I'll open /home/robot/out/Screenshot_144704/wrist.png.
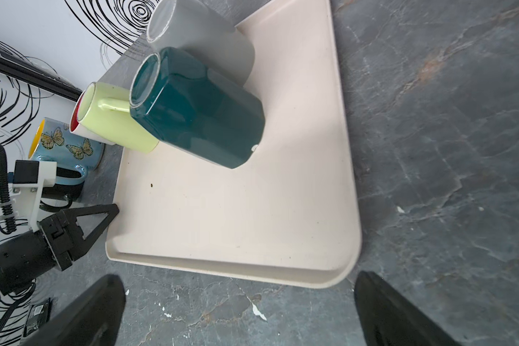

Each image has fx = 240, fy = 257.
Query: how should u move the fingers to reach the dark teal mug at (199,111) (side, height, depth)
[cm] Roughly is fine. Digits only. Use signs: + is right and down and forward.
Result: (-3, -2, 13)
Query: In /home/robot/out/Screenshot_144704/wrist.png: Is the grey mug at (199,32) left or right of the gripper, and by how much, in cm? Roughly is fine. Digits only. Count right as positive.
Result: -4
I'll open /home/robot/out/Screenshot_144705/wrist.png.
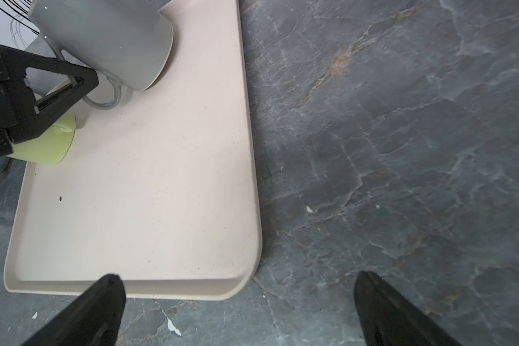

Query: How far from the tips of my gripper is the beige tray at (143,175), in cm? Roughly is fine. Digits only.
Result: 17
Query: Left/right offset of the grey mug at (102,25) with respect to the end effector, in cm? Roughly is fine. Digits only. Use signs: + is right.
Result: -12
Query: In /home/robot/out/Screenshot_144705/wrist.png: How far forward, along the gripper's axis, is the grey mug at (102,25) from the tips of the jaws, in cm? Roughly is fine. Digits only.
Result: 17
